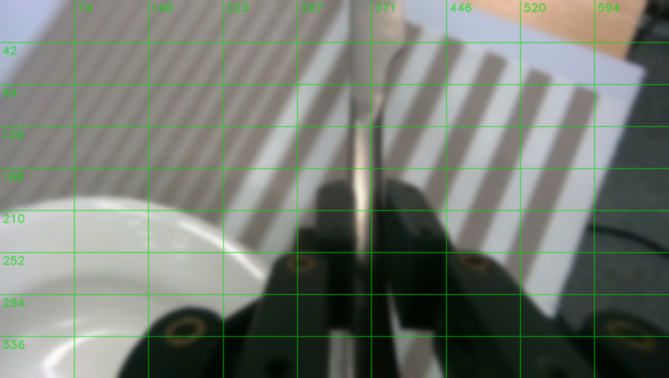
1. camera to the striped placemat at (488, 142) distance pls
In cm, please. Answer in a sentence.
The depth is 16.6 centimeters.
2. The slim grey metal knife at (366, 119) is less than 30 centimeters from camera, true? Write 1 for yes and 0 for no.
1
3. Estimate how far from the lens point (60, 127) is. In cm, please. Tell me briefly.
About 18.2 centimeters from the camera.
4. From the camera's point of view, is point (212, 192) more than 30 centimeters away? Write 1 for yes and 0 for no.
0
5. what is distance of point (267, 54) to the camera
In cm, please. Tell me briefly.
Somewhere near 18.5 centimeters.
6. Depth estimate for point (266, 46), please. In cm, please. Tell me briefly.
About 18.6 centimeters.
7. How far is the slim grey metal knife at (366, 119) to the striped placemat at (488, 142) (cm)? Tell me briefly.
Close to 8.0 centimeters.
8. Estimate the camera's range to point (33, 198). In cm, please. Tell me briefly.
Somewhere near 17.4 centimeters.
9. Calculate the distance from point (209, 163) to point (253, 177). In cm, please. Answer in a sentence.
My estimate is 2.4 centimeters.
